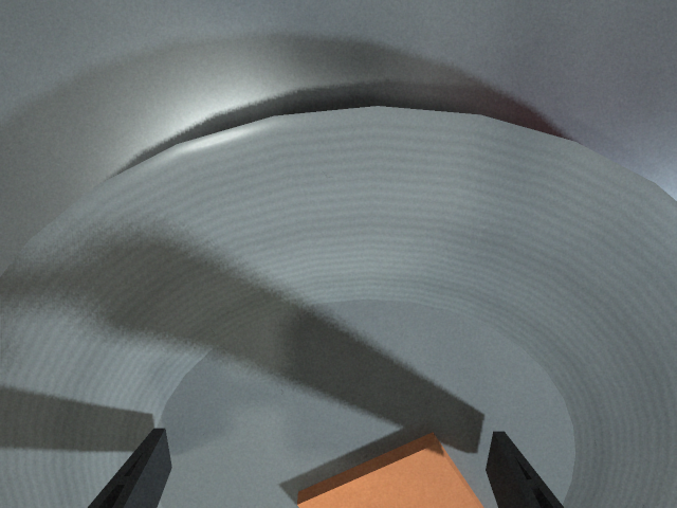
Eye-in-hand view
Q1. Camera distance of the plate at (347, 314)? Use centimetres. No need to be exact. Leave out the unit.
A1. 13

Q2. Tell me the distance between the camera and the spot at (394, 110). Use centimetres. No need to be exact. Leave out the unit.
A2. 9

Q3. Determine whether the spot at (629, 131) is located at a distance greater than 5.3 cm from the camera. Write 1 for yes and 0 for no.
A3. 1

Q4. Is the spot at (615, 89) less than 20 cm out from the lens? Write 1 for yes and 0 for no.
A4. 1

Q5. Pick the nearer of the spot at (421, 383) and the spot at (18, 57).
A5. spot at (18, 57)

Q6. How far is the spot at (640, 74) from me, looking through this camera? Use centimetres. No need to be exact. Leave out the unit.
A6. 11

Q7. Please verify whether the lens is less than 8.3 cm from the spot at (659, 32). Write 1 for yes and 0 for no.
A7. 0

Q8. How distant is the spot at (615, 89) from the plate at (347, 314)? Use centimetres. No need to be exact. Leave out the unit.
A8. 9

